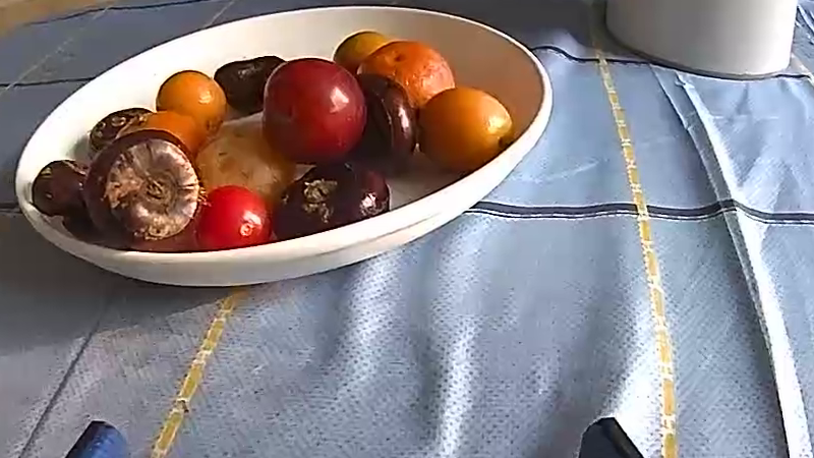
width (the red fruit near [309, 99]) ... 0.039 metres
3D dist the dark fruit near [332, 195] to the red tomato near [236, 219] ... 0.035 metres
